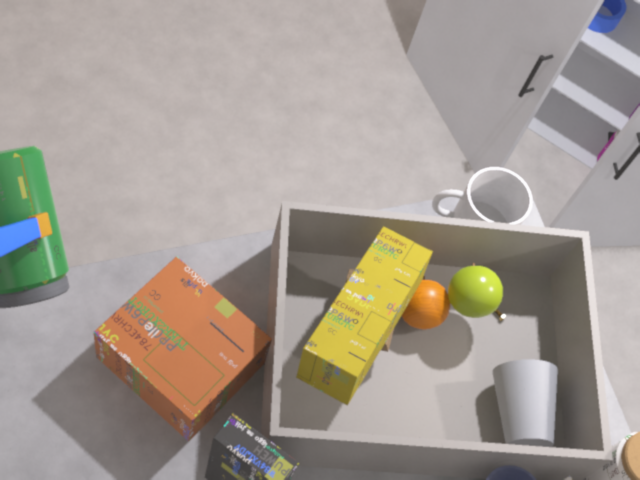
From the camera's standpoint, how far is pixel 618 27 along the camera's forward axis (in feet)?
7.863

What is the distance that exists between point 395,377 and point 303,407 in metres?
0.128

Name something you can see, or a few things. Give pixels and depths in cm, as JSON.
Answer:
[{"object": "cup", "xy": [527, 401], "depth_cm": 125.4}]

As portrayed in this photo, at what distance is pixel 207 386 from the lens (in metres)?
1.191

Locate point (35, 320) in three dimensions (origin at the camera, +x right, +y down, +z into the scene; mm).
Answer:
(-356, 101, 1285)

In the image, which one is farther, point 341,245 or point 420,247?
point 341,245

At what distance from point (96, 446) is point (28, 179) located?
1.259 ft

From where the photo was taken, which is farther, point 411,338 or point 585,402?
point 411,338

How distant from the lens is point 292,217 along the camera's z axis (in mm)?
1297

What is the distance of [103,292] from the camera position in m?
1.316

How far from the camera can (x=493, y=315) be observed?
138.3 cm

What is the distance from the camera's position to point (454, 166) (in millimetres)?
2600

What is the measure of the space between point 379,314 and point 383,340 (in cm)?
4.1

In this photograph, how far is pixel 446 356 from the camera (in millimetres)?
1345

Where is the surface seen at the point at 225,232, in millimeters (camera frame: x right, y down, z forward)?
(-222, -18, 2415)

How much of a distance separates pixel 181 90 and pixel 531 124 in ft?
2.996

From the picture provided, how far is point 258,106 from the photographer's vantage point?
102.02 inches

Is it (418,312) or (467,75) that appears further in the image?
(467,75)
